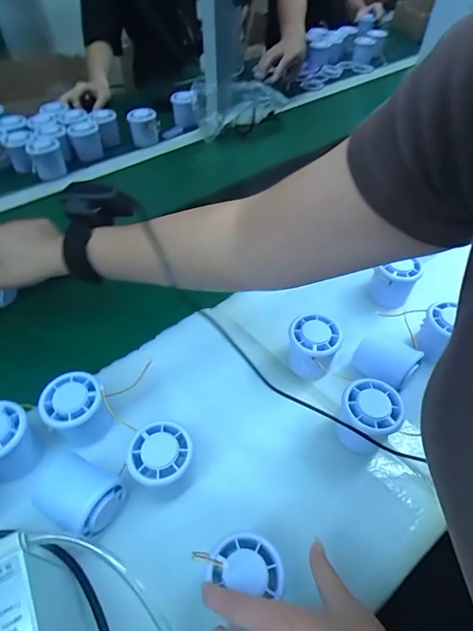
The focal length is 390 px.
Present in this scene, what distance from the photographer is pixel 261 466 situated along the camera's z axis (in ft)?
1.261

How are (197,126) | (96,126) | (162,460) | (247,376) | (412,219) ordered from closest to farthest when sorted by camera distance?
1. (412,219)
2. (162,460)
3. (247,376)
4. (96,126)
5. (197,126)

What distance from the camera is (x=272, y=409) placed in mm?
423

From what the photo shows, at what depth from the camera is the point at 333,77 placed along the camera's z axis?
42.09 inches

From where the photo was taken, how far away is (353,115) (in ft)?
3.603

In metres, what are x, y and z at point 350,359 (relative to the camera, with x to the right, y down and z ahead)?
(0.131, 0.051, 0.449)

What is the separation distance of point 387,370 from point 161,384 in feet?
0.842

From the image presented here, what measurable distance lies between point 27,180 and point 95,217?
1.665 ft

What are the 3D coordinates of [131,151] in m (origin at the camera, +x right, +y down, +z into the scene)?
(-0.216, -0.337, 0.804)

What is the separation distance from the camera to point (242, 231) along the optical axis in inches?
11.83

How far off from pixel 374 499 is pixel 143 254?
1.019 feet

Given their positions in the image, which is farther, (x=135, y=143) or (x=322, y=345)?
(x=135, y=143)

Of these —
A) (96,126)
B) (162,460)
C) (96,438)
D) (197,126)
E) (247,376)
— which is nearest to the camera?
(162,460)

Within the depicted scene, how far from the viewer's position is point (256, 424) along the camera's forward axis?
1.359ft

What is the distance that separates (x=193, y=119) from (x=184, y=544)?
800 millimetres

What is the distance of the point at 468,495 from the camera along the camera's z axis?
160mm

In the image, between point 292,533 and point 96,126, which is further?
point 96,126

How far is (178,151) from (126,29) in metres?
0.835

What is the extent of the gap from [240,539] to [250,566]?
0.020 metres

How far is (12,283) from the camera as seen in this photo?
0.379 metres

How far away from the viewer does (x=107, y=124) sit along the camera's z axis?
776 mm

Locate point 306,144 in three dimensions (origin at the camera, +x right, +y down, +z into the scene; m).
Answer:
(0.189, -0.459, 1.052)

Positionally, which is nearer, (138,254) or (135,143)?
(138,254)
